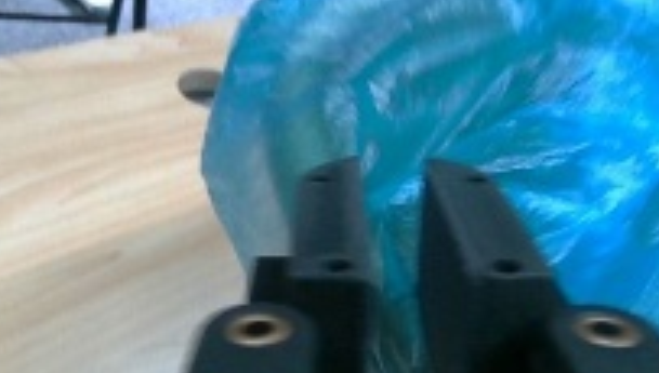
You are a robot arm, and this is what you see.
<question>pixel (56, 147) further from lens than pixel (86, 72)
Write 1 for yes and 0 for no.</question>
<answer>0</answer>
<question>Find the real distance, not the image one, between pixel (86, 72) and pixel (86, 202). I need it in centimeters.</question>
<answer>13.1cm.</answer>
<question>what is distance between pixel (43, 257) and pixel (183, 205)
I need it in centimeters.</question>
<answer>8.3cm.</answer>
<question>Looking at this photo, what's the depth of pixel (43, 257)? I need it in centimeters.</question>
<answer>34.9cm.</answer>
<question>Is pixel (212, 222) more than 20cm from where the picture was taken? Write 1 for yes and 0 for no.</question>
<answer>1</answer>
